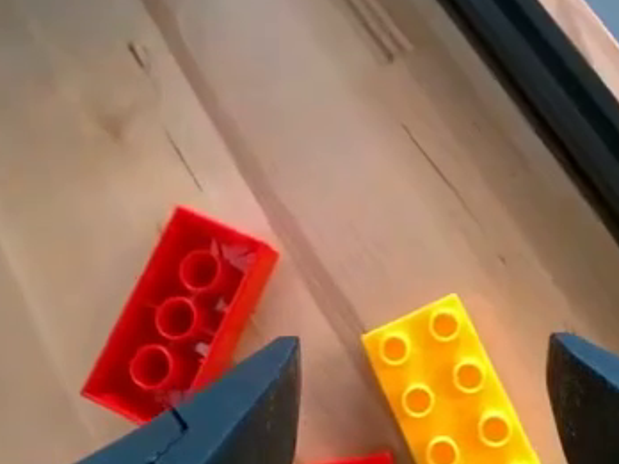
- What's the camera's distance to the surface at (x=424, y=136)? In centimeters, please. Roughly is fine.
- 20 cm
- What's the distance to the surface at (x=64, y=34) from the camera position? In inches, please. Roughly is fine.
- 9 in
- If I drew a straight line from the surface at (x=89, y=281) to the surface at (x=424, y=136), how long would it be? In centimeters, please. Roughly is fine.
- 12 cm
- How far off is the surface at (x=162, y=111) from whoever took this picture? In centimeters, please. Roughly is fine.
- 21 cm
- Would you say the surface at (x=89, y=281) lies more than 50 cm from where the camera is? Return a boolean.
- false
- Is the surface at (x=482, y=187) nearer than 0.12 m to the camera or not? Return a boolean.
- false
